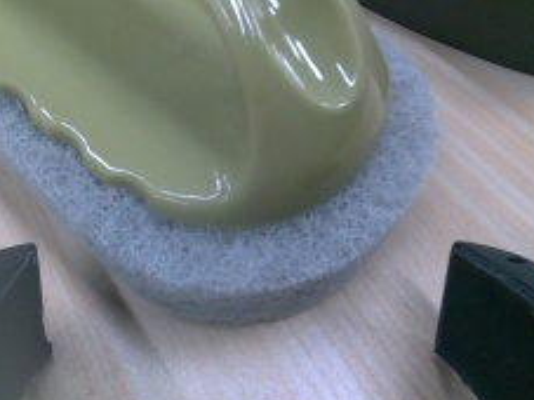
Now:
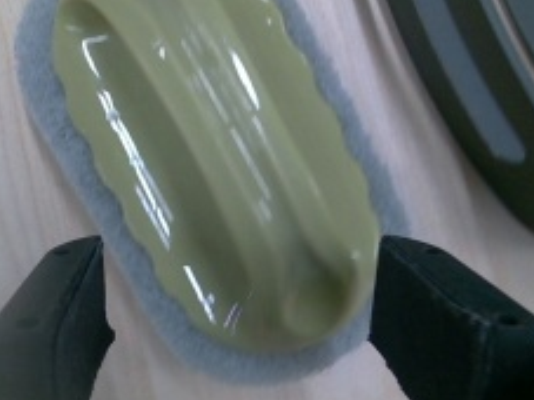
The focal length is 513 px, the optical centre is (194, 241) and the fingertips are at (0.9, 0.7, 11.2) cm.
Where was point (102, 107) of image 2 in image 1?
out of view
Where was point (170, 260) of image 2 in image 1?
[105, 128]
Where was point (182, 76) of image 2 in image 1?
out of view
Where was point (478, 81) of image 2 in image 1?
out of view
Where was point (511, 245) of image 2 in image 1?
out of view
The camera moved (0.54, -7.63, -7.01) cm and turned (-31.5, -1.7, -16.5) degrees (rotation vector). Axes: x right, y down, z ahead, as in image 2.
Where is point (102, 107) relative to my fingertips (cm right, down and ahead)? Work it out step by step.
Same point in image 1: out of view, so can't triangulate
Estimated depth ≈ 13.7 cm
Right of the camera = (x - centre x) * depth / focal length = (102 - 194) * 13.7 / 513 = -2.5 cm
Down from the camera = (y - centre y) * depth / focal length = (107 - 241) * 13.7 / 513 = -3.6 cm
From the fingertips = (right, down, depth) - fingertips = (-2.5, -3.6, 13.7) - (0.9, 0.7, 11.2) = (-3.4, -4.3, 2.5) cm
Is that point where the fingertips would close? no
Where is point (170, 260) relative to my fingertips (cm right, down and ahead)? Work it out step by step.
Same point in image 1: (105, 128)
Lens distortion: small
Corrected for the turn = (105, 128) rotated by (31.5, 1.7, 16.5) degrees = (191, -278)
Parallax in y = -278 - 260 = -538 px
Pixels from centre = -278 - 241 = -519 px
Depth = (focal length * move down - pixels from centre * move ahead) / parallax = (513 * (-7.63) - (-519) * (-7.01)) / (-538) = (-3914.19 - 3638.19) / (-538) = -7552.38 / (-538) = 14.0 cm
Right of the camera = (x - centre x) * depth / focal length = (170 - 194) * 14.0 / 513 = -0.7 cm
Down from the camera = (y - centre y) * depth / focal length = (260 - 241) * 14.0 / 513 = 0.5 cm
From the fingertips = (right, down, depth) - fingertips = (-0.7, 0.5, 14.0) - (0.9, 0.7, 11.2) = (-1.6, -0.2, 2.8) cm
Is that point where the fingertips would close? no
